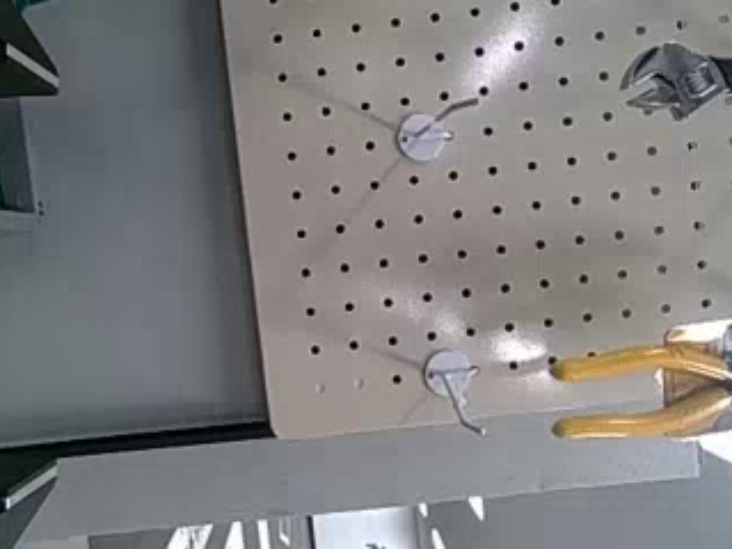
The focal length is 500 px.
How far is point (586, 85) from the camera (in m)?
0.356
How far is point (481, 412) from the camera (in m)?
0.367
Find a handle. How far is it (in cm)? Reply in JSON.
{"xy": [689, 417], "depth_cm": 27.9}
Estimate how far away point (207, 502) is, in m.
0.405
